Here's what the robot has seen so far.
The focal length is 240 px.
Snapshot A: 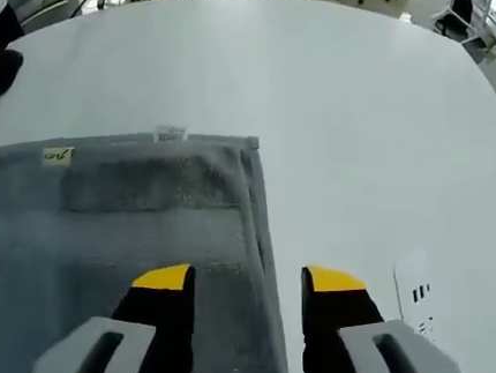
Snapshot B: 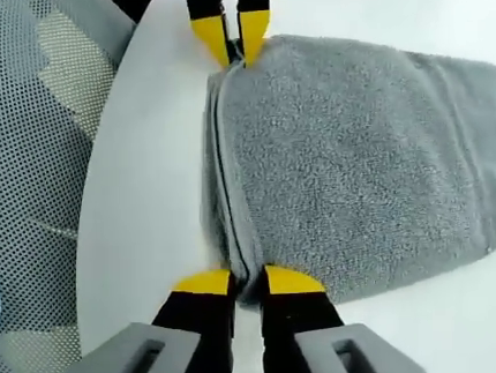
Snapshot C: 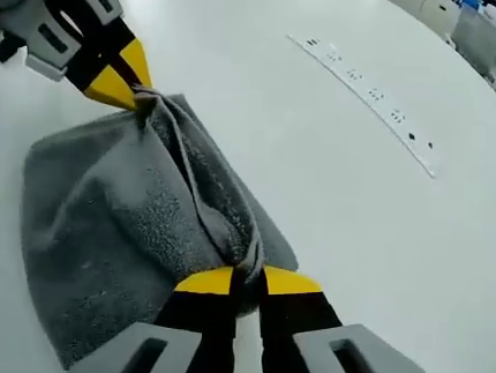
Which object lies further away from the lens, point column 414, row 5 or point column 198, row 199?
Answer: point column 414, row 5
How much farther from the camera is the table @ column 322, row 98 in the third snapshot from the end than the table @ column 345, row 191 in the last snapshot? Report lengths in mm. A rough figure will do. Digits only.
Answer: 47
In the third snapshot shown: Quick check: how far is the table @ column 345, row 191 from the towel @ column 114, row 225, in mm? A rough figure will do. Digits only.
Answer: 182
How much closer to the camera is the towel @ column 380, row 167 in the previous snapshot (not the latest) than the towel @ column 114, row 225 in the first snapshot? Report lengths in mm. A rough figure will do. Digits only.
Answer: 48
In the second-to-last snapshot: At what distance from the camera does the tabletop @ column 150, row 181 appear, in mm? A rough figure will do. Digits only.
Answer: 145
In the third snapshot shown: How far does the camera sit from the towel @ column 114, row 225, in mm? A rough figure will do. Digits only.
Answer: 135
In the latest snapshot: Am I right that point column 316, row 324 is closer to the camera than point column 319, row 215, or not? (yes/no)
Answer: yes
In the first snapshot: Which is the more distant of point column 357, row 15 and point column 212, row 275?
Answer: point column 357, row 15
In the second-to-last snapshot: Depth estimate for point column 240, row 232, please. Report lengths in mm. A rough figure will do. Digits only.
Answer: 122
